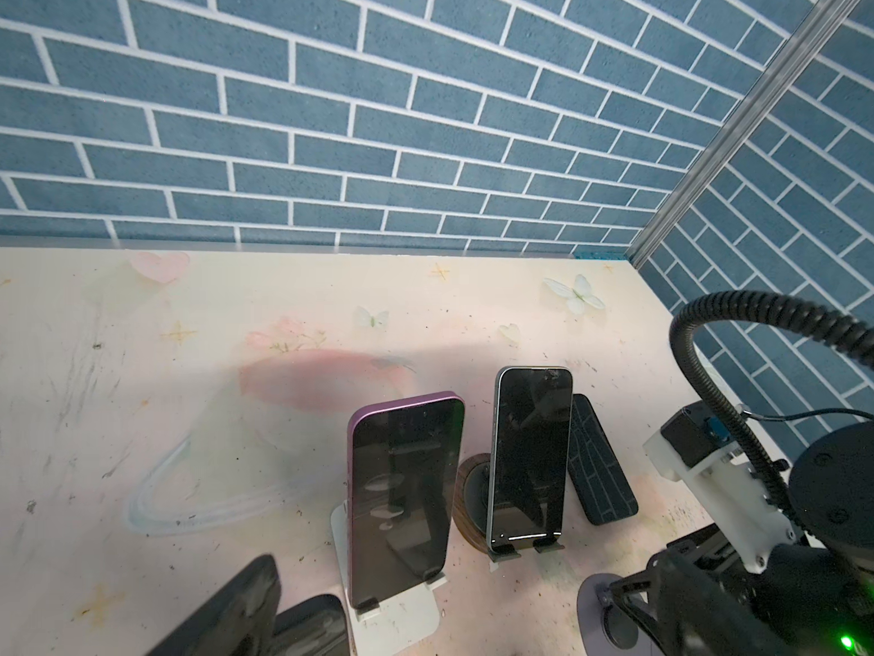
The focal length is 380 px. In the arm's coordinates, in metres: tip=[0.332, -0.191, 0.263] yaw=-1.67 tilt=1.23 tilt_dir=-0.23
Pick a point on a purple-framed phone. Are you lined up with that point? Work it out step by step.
Purple-framed phone: at (402, 502)
Going straight down, the gripper lands at: (342, 655)
Offset right in the image ≈ 0.009 m
Offset up in the image ≈ 0.062 m
Image right, in the arm's axes = (cos(yaw), sin(yaw)) = (cos(-1.67), sin(-1.67)) = (-0.099, -0.995)
Image up, in the arm's axes = (-sin(yaw), cos(yaw)) = (0.995, -0.099)
Move = offset right × image right + offset up × image up = 0.009 × (-0.099, -0.995) + 0.062 × (0.995, -0.099) = (0.061, -0.015) m
Target = tip + move = (0.332, -0.191) + (0.061, -0.015) = (0.393, -0.206) m
Distance to move = √(0.061² + (-0.015)²) = 0.063 m
Lined up (within 0.02 m)? 0.063 ≥ 0.02, so no
